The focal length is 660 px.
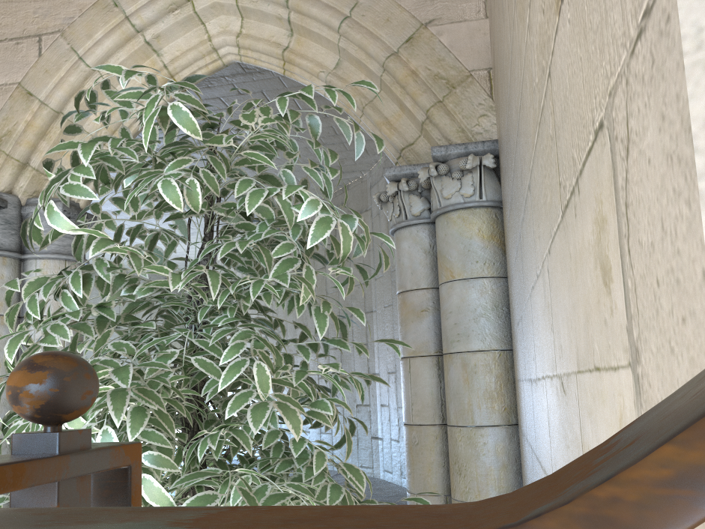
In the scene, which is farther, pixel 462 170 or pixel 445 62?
pixel 445 62

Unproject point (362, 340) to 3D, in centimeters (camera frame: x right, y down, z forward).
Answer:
(11, 85, 740)

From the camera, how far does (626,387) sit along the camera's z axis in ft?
1.12

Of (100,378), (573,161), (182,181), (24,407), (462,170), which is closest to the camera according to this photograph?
(24,407)

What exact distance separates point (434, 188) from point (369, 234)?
1161 millimetres

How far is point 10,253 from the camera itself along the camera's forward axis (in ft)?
8.45

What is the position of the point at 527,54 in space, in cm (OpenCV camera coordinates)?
(21, -25, 82)

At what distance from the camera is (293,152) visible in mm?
1182

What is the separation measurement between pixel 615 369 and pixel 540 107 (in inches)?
15.9

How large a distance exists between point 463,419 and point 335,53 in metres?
1.44

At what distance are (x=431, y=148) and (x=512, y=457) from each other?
3.35ft

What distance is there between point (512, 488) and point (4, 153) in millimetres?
2252

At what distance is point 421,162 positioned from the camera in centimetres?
244

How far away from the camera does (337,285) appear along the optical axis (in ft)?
3.43

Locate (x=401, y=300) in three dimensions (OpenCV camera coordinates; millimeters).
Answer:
(176, 127, 2353)

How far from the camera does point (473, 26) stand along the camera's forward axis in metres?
2.32

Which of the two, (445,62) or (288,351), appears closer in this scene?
(445,62)

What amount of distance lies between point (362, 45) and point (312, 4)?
0.82ft

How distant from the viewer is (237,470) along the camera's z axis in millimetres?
989

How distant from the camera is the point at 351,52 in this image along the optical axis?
8.11 ft

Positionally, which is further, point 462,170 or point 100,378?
point 462,170

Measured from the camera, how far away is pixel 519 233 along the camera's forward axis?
4.13 ft

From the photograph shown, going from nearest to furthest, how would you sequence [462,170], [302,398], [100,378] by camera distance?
[100,378] → [302,398] → [462,170]
